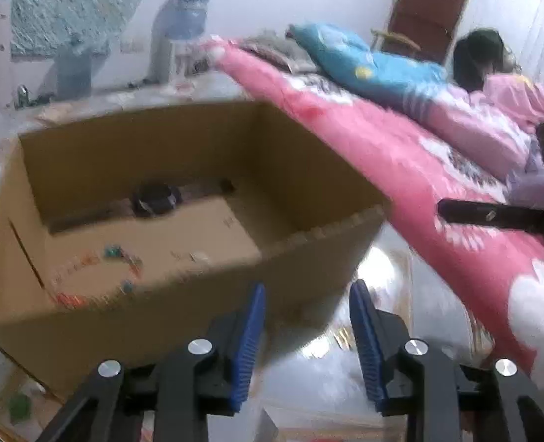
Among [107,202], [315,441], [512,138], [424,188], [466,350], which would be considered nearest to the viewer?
[315,441]

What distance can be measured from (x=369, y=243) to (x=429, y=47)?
3078 millimetres

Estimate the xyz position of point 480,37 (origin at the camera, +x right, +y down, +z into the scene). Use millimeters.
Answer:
(1017, -928, 1048)

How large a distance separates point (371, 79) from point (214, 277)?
76.0 centimetres

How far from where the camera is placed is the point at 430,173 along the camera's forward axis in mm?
472

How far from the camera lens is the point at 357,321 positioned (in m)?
0.097

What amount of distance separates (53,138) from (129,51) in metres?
2.026

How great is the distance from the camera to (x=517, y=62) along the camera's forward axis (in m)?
1.033

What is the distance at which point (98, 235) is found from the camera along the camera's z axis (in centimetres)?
29.2

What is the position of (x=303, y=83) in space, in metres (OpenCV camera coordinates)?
(0.076, -0.357, 0.731)

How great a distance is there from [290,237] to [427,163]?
0.338 metres

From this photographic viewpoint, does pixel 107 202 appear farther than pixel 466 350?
Yes

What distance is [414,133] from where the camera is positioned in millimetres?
626

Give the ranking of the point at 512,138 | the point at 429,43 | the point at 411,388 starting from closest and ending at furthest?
1. the point at 411,388
2. the point at 512,138
3. the point at 429,43

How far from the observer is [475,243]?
35.2 cm

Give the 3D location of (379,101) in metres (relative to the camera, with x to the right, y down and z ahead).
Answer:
(0.282, -0.322, 0.732)

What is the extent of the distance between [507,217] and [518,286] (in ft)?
0.785

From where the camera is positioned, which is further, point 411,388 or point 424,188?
point 424,188

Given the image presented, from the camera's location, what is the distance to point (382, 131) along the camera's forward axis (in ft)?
1.888

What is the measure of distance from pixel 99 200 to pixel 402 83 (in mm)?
740

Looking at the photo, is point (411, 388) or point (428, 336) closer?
point (411, 388)

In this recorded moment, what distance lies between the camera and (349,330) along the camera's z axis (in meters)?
0.269

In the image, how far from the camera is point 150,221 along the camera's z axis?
1.063 feet
